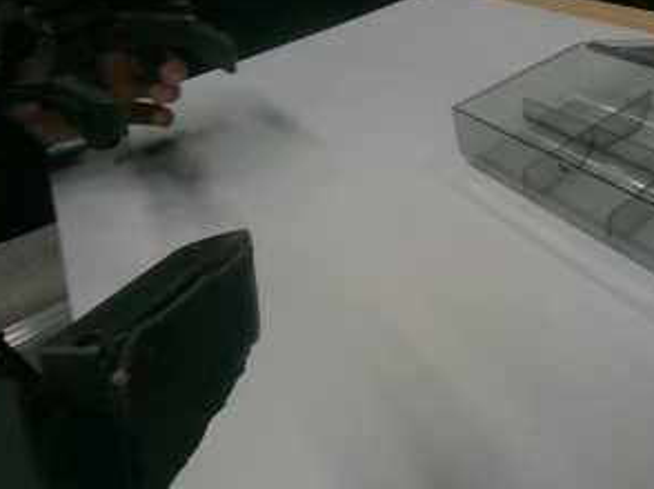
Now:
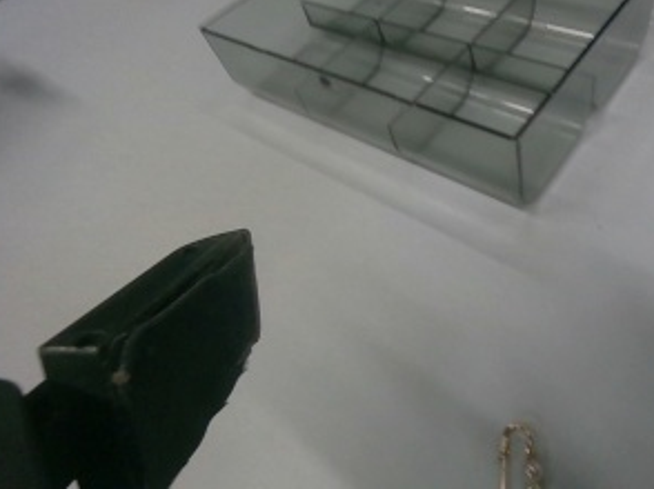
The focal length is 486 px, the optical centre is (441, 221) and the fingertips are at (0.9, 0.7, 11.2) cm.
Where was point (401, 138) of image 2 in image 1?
[615, 226]
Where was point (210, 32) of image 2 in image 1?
[459, 110]
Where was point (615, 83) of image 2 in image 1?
out of view
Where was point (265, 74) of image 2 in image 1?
[485, 150]
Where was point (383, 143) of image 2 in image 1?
[592, 226]
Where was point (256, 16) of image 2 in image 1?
[489, 104]
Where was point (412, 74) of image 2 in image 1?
[616, 174]
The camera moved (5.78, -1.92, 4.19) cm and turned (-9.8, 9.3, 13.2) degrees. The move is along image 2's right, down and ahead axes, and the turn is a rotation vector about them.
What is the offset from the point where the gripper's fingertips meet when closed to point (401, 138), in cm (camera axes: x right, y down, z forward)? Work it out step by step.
In image 1: (615, 226)
Lens distortion: small
Corrected for the turn = (615, 226) rotated by (9.8, -9.3, -13.2) degrees = (520, 114)
Shift in x = 520 − 401 = 119 px
Pixels from centre = 520 − 441 = 79 px
Depth = (focal length × move right − pixels from centre × move ahead) / shift = (486 × 5.78 − 79 × 4.19) / 119 = (2809.08 − 331.01) / 119 = 2478.07 / 119 = 20.8 cm
Right of the camera = (x − centre x) × depth / focal length = (401 − 441) × 20.8 / 486 = -1.7 cm
Down from the camera = (y − centre y) × depth / focal length = (138 − 221) × 20.8 / 486 = -3.6 cm
Offset = (right, down, depth) − fingertips = (-1.7, -3.6, 20.8) − (0.9, 0.7, 11.2) = (-2.6, -4.3, 9.6) cm
Would the fingertips close on that exact spot? no
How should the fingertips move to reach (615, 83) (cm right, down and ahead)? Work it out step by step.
In image 1: out of view, so can't triangulate
Estimated depth ≈ 21.9 cm
Right of the camera = (x − centre x) × depth / focal length = (615 − 441) × 21.9 / 486 = 7.8 cm
Down from the camera = (y − centre y) × depth / focal length = (83 − 221) × 21.9 / 486 = -6.2 cm
Offset = (right, down, depth) − fingertips = (7.8, -6.2, 21.9) − (0.9, 0.7, 11.2) = (6.9, -6.9, 10.7) cm
Would the fingertips close on that exact spot? no
